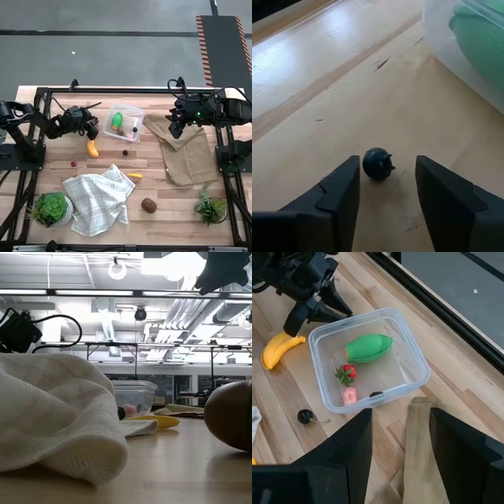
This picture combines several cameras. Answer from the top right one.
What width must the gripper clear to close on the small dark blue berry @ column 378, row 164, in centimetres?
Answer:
~1.6 centimetres.
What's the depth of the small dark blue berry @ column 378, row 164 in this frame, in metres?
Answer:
~0.109 metres.
